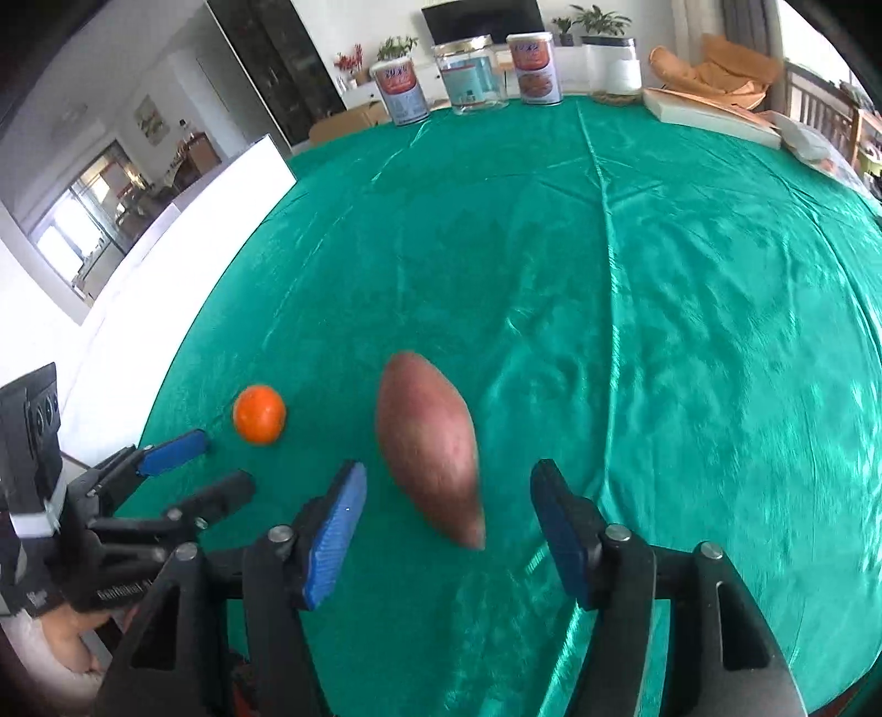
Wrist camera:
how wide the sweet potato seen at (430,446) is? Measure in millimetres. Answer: ~34 millimetres
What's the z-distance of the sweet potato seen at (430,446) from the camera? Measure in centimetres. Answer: ~11.4 centimetres
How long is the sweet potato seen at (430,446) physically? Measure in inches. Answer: ~2.8 inches
